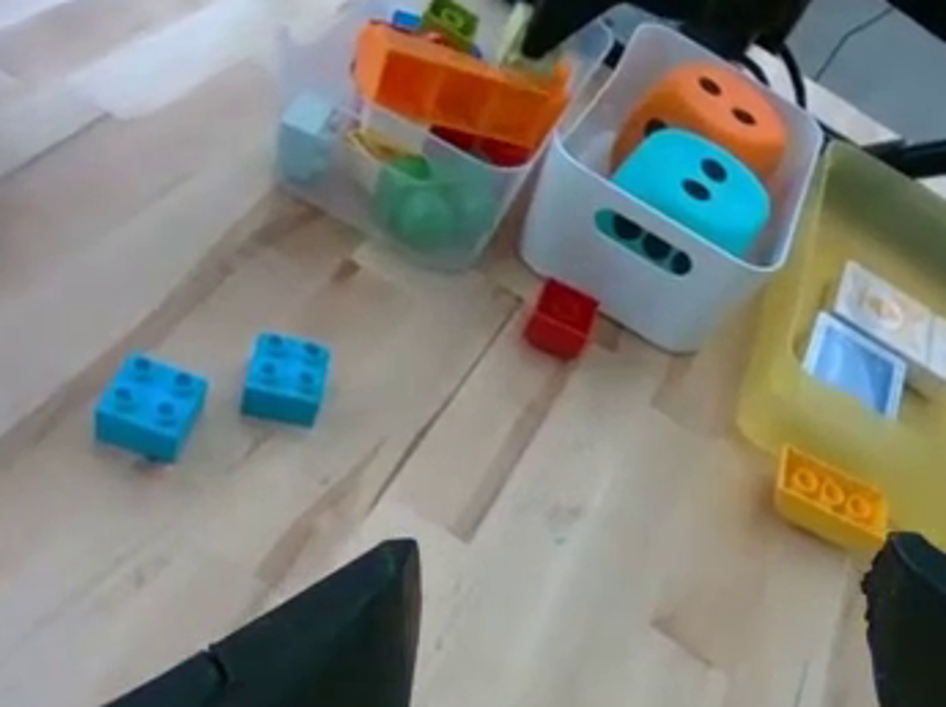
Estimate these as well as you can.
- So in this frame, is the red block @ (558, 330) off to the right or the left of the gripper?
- Left
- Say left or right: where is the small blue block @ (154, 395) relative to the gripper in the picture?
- Left
